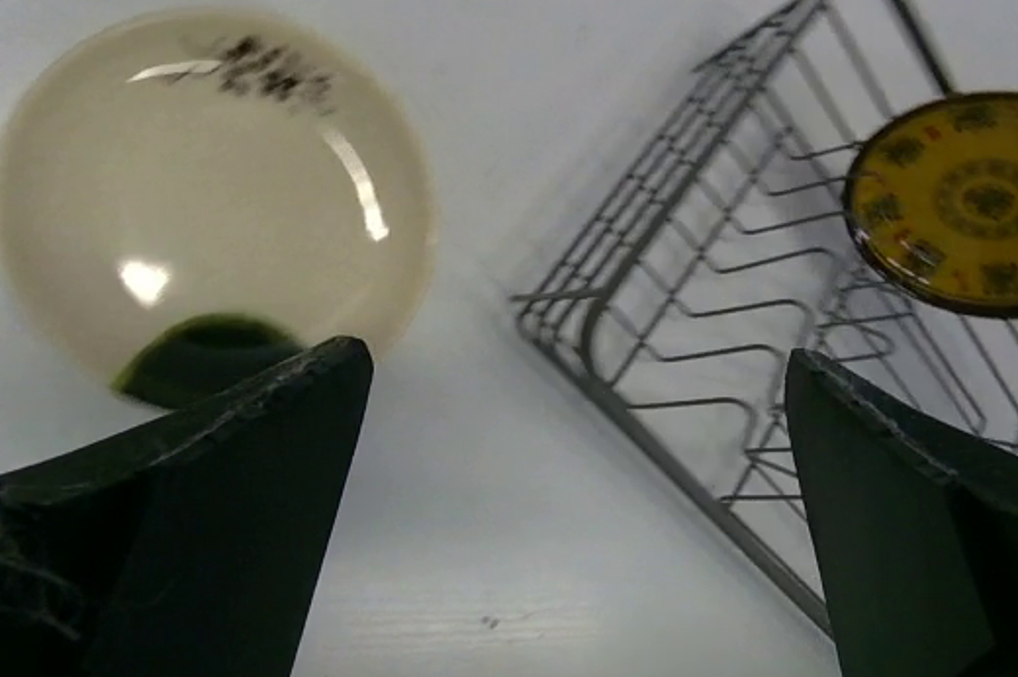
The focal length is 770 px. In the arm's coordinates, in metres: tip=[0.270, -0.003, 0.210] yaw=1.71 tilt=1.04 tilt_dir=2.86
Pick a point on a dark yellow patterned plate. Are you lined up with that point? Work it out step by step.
Dark yellow patterned plate: pixel (983, 198)
Where the gripper would land if lowered vertically: (309, 324)
Gap right in the picture ≈ 0.312 m
Gap up in the picture ≈ 0.063 m
Picture right, in the arm's axes = (cos(yaw), sin(yaw)) = (cos(1.71), sin(1.71)) = (-0.139, 0.990)
Picture up, in the arm's axes = (-sin(yaw), cos(yaw)) = (-0.990, -0.139)
Move = gap right × picture right + gap up × picture up = 0.312 × (-0.139, 0.990) + 0.063 × (-0.990, -0.139) = (-0.106, 0.300) m
Target = tip + move = (0.270, -0.003) + (-0.106, 0.300) = (0.164, 0.297) m
Distance to move = √((-0.106)² + 0.300²) = 0.318 m
Lined up (within 0.02 m)? 0.318 ≥ 0.02, so no
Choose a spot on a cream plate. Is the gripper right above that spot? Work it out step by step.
Cream plate: pixel (214, 194)
Where the gripper would land if lowered vertically: (309, 324)
Gap right in the picture ≈ -0.036 m
Gap up in the picture ≈ 0.051 m
Picture right, in the arm's axes = (cos(yaw), sin(yaw)) = (cos(1.71), sin(1.71)) = (-0.139, 0.990)
Picture up, in the arm's axes = (-sin(yaw), cos(yaw)) = (-0.990, -0.139)
Move = gap right × picture right + gap up × picture up = -0.036 × (-0.139, 0.990) + 0.051 × (-0.990, -0.139) = (-0.045, -0.043) m
Target = tip + move = (0.270, -0.003) + (-0.045, -0.043) = (0.225, -0.046) m
Distance to move = √((-0.045)² + (-0.043)²) = 0.062 m
Lined up (within 0.02 m)? 0.062 ≥ 0.02, so no
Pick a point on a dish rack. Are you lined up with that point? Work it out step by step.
Dish rack: pixel (713, 263)
Where the gripper would land if lowered vertically: (309, 324)
Gap right in the picture ≈ 0.226 m
Gap up in the picture ≈ 0.031 m
Picture right, in the arm's axes = (cos(yaw), sin(yaw)) = (cos(1.71), sin(1.71)) = (-0.139, 0.990)
Picture up, in the arm's axes = (-sin(yaw), cos(yaw)) = (-0.990, -0.139)
Move = gap right × picture right + gap up × picture up = 0.226 × (-0.139, 0.990) + 0.031 × (-0.990, -0.139) = (-0.062, 0.219) m
Target = tip + move = (0.270, -0.003) + (-0.062, 0.219) = (0.208, 0.216) m
Distance to move = √((-0.062)² + 0.219²) = 0.228 m
Lined up (within 0.02 m)? 0.228 ≥ 0.02, so no
